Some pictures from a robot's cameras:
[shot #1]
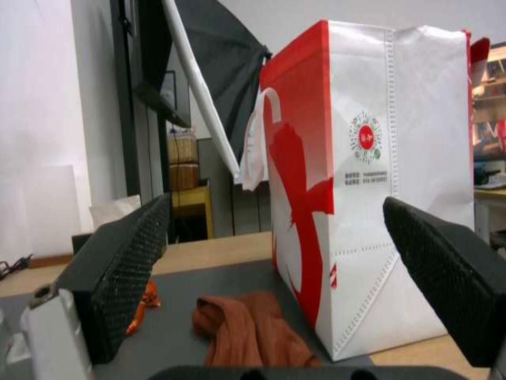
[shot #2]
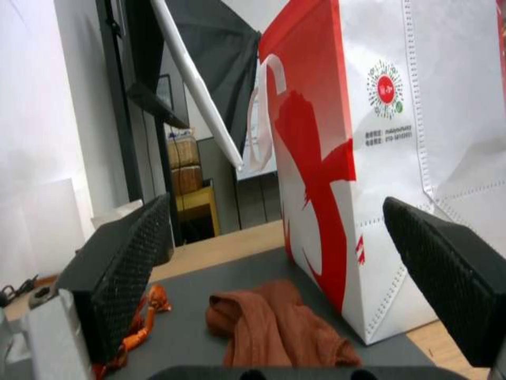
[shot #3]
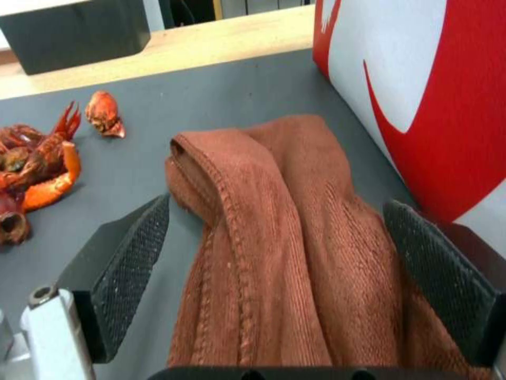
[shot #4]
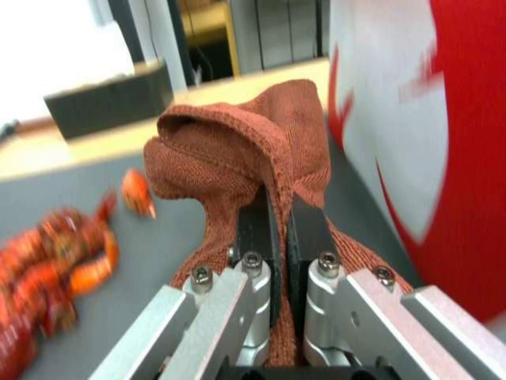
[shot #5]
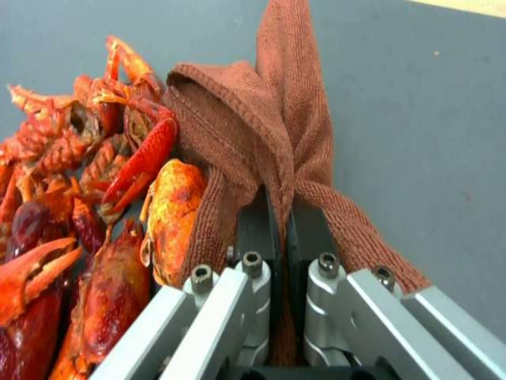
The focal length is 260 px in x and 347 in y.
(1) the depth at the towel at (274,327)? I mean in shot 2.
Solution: 0.281m
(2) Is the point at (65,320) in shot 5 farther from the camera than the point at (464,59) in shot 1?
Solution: no
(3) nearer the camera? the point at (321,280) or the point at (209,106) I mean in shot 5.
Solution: the point at (321,280)
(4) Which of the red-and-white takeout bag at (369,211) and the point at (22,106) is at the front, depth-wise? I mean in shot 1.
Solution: the red-and-white takeout bag at (369,211)
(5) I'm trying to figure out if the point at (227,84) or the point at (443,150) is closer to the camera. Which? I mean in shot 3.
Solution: the point at (443,150)
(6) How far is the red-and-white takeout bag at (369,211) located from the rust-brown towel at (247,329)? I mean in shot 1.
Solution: 0.181m
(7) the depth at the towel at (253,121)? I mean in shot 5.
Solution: 0.117m
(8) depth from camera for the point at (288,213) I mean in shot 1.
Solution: 0.374m
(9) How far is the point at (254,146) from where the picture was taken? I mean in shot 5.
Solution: 0.129m
